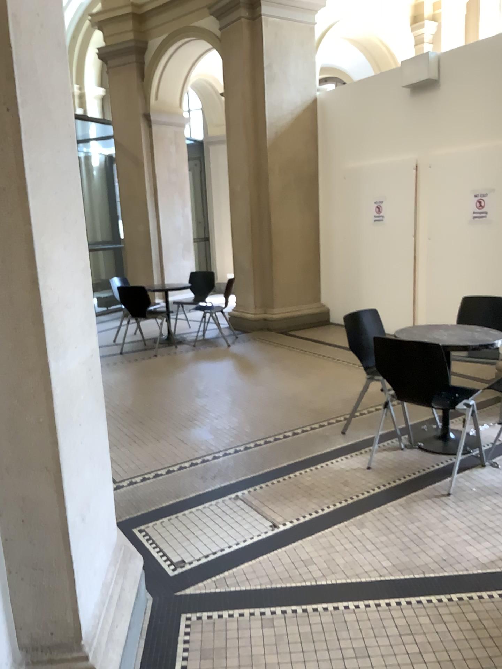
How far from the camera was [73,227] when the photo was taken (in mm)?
1767

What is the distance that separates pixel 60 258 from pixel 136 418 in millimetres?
2906

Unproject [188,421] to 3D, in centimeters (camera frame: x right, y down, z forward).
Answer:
(-48, 67, 425)

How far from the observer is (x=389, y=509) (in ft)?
9.28

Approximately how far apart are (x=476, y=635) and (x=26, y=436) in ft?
5.46

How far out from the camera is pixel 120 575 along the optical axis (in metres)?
2.00

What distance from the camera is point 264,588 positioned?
2271mm

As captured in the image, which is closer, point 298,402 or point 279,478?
point 279,478

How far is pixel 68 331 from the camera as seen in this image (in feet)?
5.46

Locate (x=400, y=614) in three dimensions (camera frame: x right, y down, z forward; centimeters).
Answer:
(55, 105, 209)

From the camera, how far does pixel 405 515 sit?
9.09 feet

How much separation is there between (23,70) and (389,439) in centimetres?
304

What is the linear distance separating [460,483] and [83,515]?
2154 mm

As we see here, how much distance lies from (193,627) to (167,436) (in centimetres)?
198

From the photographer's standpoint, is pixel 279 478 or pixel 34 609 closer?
pixel 34 609

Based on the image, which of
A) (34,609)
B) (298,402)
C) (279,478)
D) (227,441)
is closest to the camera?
(34,609)

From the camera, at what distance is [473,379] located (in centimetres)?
333

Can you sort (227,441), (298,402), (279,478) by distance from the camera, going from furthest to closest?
(298,402) → (227,441) → (279,478)

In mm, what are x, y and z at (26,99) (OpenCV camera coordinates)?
(-565, -583, 1401)

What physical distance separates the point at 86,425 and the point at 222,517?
1.26m

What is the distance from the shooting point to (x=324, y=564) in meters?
2.40

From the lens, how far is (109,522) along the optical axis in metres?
2.04
